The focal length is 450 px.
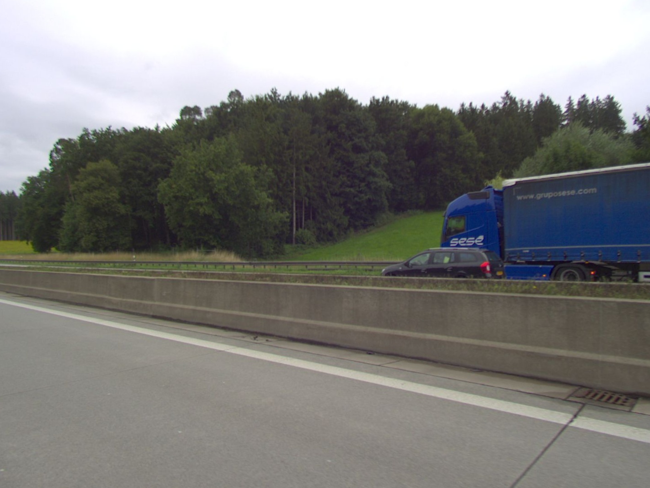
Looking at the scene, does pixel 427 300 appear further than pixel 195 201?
No

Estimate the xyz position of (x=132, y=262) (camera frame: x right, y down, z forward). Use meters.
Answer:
(-24.59, 2.27, 58.09)

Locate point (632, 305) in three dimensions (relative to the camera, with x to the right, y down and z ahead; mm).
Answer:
(3294, 639, 4835)

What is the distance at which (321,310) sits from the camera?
7831mm

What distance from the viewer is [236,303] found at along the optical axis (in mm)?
9299

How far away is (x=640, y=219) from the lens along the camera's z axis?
14420mm

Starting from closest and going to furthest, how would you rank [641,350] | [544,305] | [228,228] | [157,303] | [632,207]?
[641,350] → [544,305] → [157,303] → [632,207] → [228,228]

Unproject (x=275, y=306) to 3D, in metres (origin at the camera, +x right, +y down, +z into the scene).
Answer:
(-0.94, 1.15, 8.56)

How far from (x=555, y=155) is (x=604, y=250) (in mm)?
19829

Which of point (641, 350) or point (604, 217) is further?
point (604, 217)

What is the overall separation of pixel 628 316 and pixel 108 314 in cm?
1141

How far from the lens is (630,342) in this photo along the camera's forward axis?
4.81 m

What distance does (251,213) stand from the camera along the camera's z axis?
185 ft

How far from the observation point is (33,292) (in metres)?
17.7

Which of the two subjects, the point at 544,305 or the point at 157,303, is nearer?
the point at 544,305

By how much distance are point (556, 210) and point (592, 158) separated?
60.6ft

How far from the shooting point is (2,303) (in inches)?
611

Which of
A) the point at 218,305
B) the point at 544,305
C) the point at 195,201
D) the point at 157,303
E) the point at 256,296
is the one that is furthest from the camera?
the point at 195,201

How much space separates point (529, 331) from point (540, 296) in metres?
0.44

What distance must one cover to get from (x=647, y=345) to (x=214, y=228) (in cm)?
5621

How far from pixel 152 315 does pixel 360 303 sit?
21.4 feet

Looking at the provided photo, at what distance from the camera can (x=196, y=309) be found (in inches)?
403

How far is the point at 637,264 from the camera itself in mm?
14527
